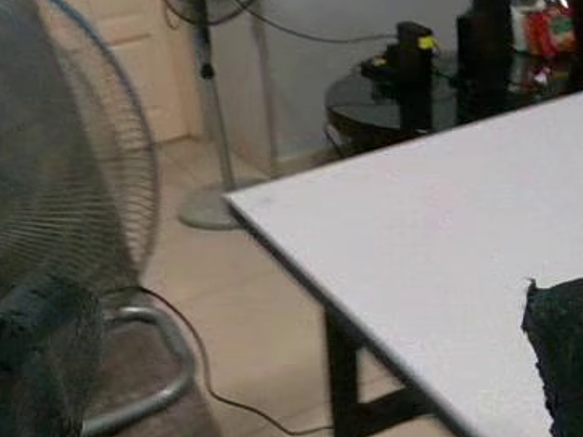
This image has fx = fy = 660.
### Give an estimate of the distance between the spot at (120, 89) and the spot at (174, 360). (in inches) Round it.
approximately 13 inches

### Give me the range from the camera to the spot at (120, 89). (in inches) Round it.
approximately 24 inches

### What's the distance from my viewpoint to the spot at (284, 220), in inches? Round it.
approximately 19 inches

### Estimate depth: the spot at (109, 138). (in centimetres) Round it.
approximately 62 centimetres

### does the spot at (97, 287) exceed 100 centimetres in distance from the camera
nope

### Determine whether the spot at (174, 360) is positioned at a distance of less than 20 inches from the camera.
nope

